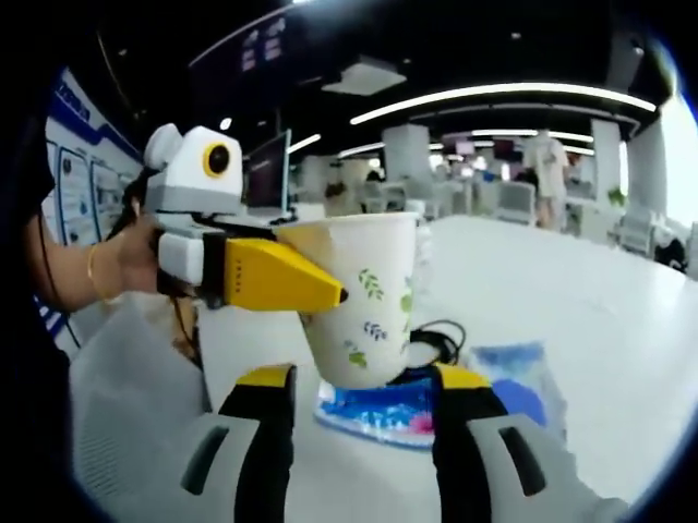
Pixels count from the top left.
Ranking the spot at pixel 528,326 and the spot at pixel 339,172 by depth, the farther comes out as the spot at pixel 339,172.
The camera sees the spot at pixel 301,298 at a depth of 81 mm.
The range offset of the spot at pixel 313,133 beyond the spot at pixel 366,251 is 4942 mm.
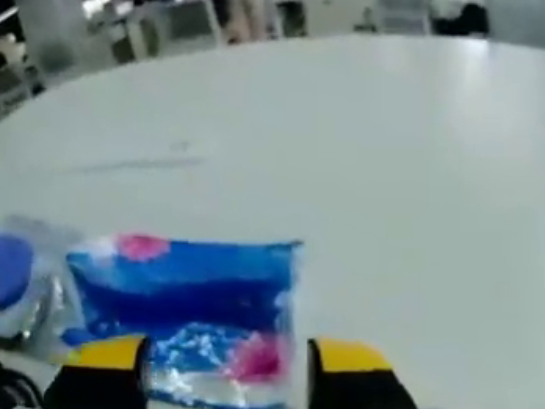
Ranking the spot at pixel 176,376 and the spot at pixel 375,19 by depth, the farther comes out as the spot at pixel 375,19.
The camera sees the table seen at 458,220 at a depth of 212 mm.
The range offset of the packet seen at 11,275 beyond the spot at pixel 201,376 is 49 mm.
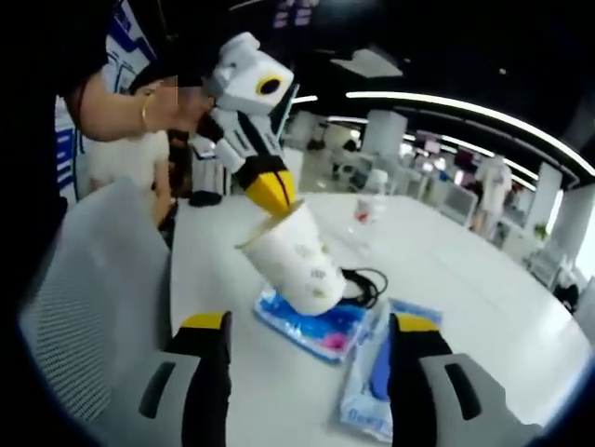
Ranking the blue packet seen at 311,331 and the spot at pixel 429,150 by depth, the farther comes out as the spot at pixel 429,150.
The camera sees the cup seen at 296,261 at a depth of 151 mm.
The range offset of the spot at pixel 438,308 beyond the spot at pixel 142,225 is 61 mm.
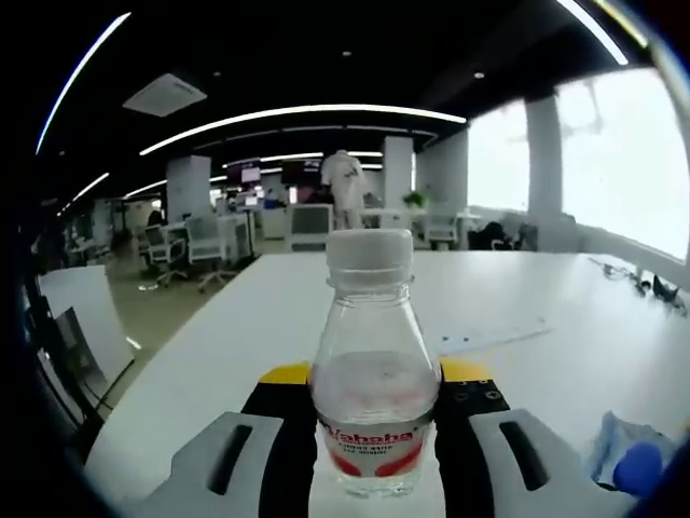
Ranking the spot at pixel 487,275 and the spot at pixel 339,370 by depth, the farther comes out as the spot at pixel 487,275.
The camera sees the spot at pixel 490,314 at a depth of 404 mm.
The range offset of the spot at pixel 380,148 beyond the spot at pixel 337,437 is 5069 mm.
